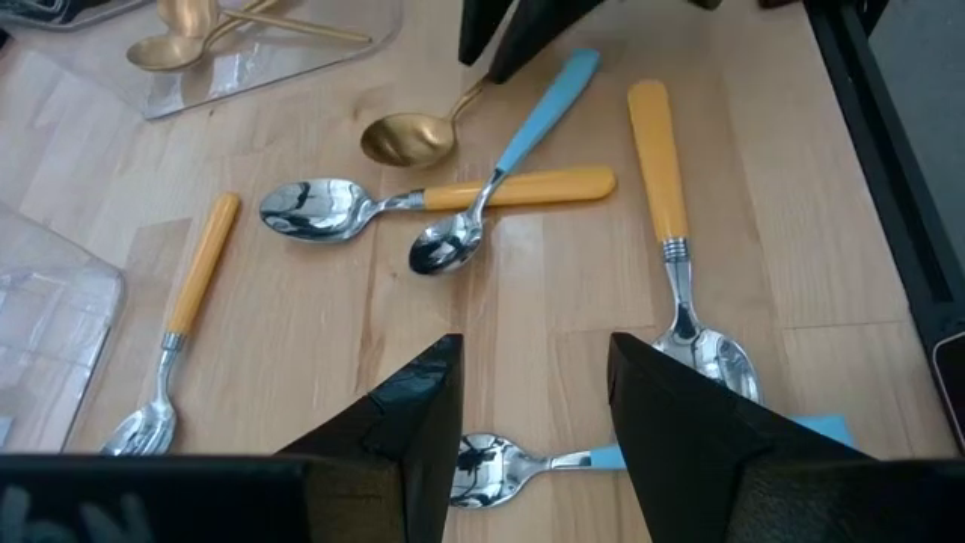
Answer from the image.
How far are the fingers' ends from the blue-handled spoon at x=499, y=451?
Answer:
roughly 10.2 cm
